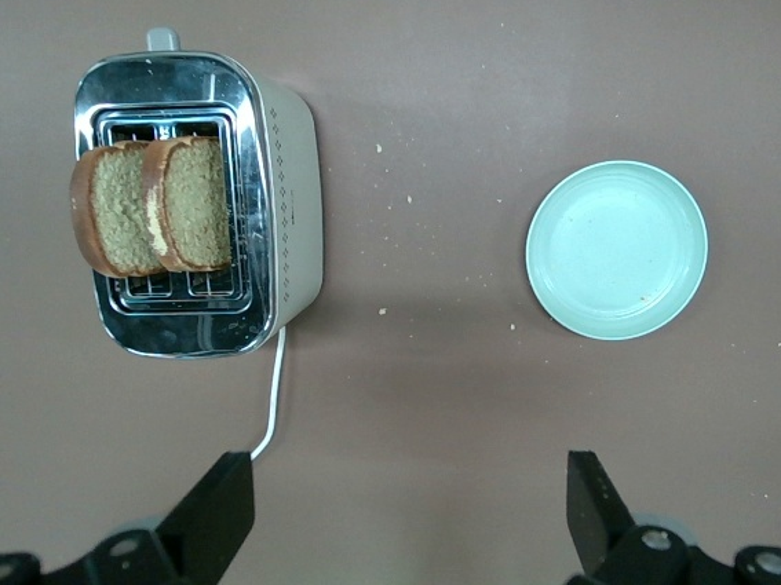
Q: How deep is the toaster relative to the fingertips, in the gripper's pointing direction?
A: About 26.2 centimetres
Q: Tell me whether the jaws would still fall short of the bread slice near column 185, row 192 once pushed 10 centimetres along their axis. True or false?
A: True
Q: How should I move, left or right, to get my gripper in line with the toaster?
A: Left
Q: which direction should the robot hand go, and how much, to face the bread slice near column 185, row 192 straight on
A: 18.6 centimetres left, 9.3 centimetres up
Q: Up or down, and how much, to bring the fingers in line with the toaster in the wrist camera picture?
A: 17.0 centimetres up
